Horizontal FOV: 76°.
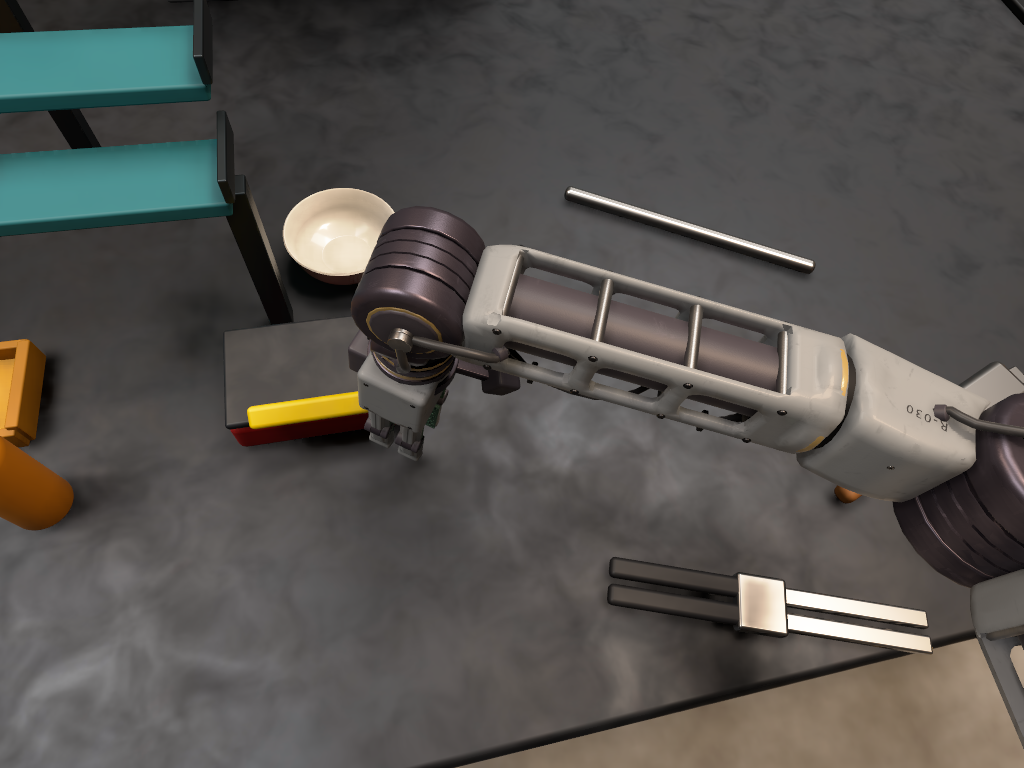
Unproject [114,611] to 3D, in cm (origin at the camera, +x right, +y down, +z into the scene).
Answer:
(-35.9, 20.5, 59.1)

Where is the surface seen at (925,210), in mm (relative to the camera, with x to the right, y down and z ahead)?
(590, -248, 934)

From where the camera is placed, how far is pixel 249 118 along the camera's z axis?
2.946 ft

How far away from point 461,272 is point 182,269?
52.1cm

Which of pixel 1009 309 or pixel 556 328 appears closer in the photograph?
pixel 556 328

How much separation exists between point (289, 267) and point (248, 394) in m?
0.210

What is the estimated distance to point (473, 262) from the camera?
40.9 cm

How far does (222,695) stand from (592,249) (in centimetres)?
63.1

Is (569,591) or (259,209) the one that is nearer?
(569,591)

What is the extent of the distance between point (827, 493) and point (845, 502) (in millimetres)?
22

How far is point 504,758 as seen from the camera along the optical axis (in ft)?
4.279

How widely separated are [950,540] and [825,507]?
0.989 feet

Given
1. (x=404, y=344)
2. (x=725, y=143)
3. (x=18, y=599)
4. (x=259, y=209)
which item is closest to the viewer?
(x=404, y=344)

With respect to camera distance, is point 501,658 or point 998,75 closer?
point 501,658

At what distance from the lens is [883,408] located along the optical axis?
38.8cm

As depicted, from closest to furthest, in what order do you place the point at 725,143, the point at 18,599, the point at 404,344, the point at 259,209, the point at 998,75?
the point at 404,344 < the point at 18,599 < the point at 259,209 < the point at 725,143 < the point at 998,75

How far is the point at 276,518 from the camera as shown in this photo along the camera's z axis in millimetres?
643

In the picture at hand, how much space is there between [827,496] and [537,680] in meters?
0.369

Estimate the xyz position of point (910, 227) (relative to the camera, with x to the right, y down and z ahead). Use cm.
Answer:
(55.7, -21.9, 91.5)

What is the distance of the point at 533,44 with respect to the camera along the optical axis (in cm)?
103.1

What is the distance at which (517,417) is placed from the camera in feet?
2.361

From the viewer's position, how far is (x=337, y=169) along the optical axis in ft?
2.849

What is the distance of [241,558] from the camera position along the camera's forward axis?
24.50 inches
